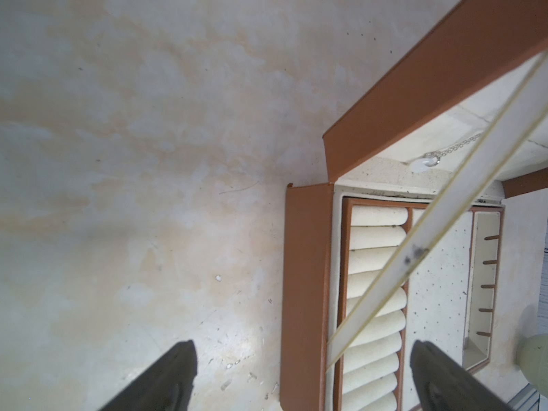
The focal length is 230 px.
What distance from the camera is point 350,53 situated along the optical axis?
20.1 cm

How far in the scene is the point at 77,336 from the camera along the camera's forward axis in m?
0.134

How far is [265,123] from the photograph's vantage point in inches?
6.80

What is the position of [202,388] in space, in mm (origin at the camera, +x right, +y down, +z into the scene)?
(-49, 120, 160)

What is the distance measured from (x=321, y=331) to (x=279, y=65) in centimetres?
17.3

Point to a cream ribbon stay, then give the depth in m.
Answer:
(405, 256), 0.086 m

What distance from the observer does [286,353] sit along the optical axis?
0.563 feet

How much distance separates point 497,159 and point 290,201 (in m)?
0.121

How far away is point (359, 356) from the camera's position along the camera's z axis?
13.3 centimetres

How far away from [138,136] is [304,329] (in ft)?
0.487

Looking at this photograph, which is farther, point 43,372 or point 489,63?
point 43,372

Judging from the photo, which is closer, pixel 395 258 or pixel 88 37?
pixel 395 258

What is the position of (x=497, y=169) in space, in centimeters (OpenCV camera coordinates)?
(6.8, -1.0, 6.4)

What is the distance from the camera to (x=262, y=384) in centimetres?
17.9

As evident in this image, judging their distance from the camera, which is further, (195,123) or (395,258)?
(195,123)

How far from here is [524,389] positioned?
1.371 ft

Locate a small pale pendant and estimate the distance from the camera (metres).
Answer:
[426, 163], 0.142 metres

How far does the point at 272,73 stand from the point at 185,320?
0.565 feet

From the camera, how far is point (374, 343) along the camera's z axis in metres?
0.139

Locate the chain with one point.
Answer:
[458,147]
